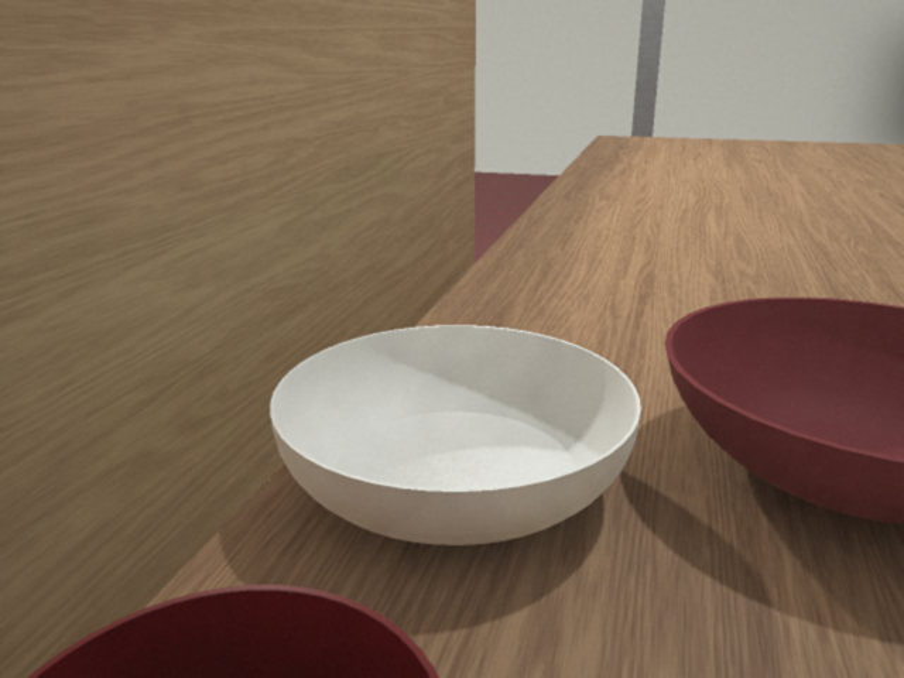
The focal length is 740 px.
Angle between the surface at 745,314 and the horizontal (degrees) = 73
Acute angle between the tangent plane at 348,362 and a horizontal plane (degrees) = 80
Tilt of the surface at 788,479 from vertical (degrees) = 39
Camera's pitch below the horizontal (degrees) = 22
